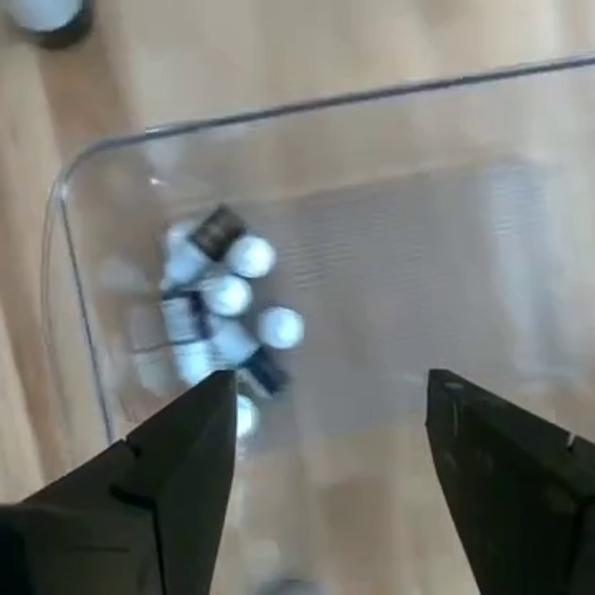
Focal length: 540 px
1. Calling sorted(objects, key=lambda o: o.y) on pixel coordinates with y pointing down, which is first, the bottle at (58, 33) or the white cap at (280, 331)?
the bottle
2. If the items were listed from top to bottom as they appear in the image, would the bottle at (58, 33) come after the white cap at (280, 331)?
no
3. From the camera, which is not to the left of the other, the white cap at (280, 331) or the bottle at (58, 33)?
the white cap
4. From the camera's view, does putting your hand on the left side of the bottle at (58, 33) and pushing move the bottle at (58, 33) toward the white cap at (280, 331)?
yes
